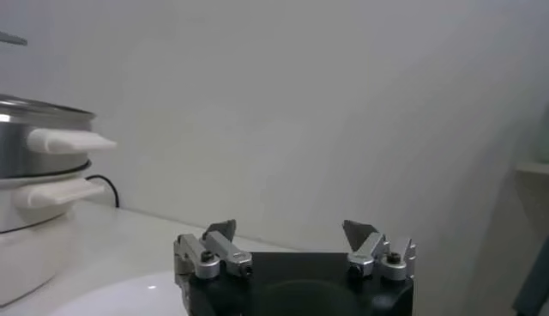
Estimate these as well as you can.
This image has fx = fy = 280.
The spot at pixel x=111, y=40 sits 25.7 in from the camera.
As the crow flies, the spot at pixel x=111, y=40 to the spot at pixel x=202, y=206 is 17.4 in.
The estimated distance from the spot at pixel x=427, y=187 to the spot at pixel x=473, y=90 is 8.8 in.
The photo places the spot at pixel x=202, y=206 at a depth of 25.9 in.
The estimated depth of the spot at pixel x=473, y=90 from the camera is 23.0 in.
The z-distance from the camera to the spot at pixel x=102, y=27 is 25.7 in.
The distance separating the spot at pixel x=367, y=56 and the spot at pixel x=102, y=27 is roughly 24.1 in.
